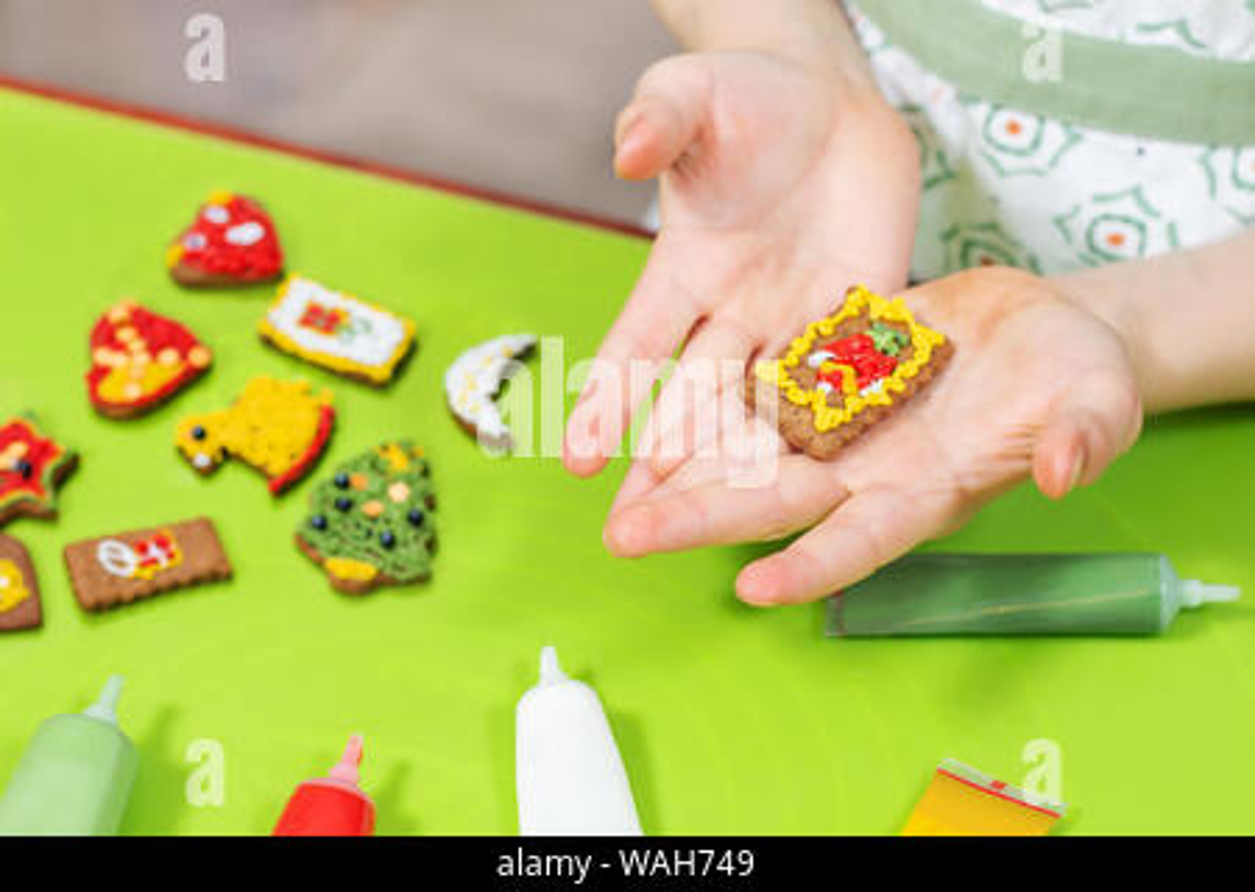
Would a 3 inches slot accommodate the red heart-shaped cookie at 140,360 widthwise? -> Yes.
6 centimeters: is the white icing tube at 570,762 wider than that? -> No.
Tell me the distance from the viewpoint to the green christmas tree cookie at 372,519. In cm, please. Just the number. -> 61.8
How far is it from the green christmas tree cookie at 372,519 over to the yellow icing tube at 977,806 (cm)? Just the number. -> 19.9
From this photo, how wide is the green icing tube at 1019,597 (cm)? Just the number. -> 2.3
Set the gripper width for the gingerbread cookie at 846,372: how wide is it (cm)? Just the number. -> 3.5
